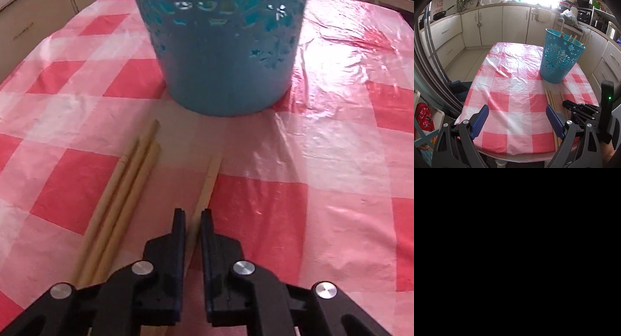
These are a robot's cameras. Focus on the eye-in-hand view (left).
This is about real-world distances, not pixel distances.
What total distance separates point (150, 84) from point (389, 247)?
8.16 inches

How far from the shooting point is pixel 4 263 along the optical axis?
12.2cm

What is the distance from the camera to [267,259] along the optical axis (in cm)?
11.9

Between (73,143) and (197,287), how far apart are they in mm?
134

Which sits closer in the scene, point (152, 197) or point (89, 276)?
point (89, 276)

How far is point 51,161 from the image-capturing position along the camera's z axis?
16.7 cm

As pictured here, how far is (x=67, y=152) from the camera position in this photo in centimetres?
17.1

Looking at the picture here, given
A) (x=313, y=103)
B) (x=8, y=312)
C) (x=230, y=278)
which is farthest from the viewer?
(x=313, y=103)

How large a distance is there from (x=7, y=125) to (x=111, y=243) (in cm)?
17.7

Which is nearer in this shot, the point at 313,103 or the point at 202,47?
the point at 202,47

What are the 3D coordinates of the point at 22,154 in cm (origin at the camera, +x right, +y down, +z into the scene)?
(-15.0, -0.9, 17.4)

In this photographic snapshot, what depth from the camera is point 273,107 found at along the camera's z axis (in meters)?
0.177

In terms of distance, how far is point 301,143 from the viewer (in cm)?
15.7

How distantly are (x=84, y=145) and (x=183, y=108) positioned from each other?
0.252 ft

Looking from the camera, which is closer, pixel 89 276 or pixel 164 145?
pixel 89 276

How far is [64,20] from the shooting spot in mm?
1165

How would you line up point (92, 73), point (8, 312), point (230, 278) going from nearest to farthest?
point (230, 278), point (8, 312), point (92, 73)

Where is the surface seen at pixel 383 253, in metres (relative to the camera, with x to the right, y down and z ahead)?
(0.094, 0.046, 0.110)

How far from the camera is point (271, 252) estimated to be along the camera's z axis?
0.121 m

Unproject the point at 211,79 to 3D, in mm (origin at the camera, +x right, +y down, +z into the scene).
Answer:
(3, -52, 150)

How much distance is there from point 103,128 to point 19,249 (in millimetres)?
106

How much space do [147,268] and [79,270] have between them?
68 millimetres

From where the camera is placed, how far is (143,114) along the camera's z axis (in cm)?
18.6
